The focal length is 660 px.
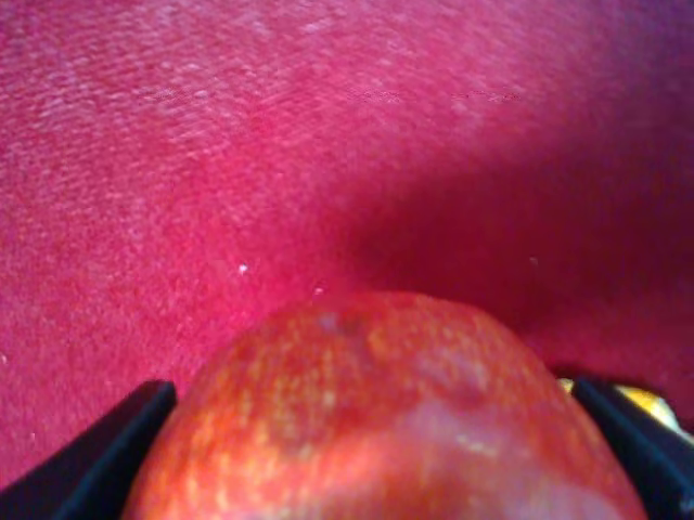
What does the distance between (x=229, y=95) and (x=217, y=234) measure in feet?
0.14

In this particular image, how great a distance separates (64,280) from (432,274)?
11.5 centimetres

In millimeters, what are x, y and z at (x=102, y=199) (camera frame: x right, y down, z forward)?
(-76, -22, 196)

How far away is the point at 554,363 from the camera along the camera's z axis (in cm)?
22.4

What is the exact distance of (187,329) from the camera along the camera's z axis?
0.706 feet

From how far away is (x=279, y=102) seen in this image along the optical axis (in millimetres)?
188

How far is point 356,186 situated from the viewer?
0.653 ft

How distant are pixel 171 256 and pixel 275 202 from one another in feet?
0.12

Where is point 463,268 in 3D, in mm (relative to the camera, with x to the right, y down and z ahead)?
(33, -2, 210)

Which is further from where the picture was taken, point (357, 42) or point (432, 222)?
point (432, 222)

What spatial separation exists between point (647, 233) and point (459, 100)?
74 millimetres

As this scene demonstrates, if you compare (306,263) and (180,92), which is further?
(306,263)

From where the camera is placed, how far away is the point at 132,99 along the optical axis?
18.5 centimetres

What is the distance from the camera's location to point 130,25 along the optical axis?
0.583 feet

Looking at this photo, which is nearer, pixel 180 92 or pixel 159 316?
pixel 180 92

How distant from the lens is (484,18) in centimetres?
18.4

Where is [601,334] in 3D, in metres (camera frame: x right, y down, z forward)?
(0.079, 0.019, 0.221)

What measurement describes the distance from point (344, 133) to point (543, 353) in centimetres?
9.9

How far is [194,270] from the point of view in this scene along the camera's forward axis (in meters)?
0.21

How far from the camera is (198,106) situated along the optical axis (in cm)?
18.7
